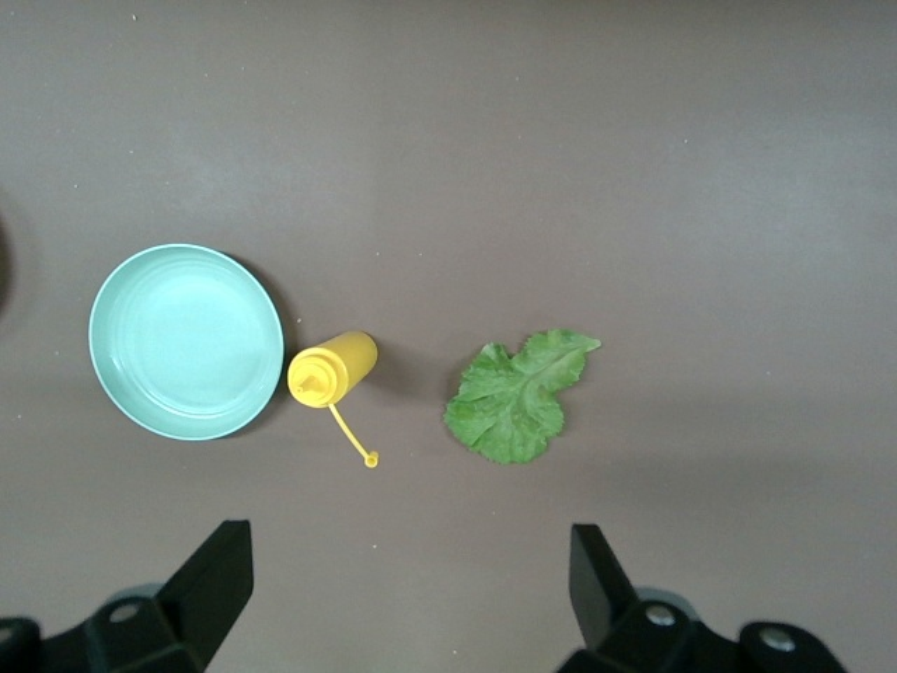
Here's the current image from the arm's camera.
If this photo were flipped horizontally, would the green lettuce leaf appear on the left or right side of the gripper? left
From the camera's view, does the green lettuce leaf add to the count of things on the gripper's right side? yes
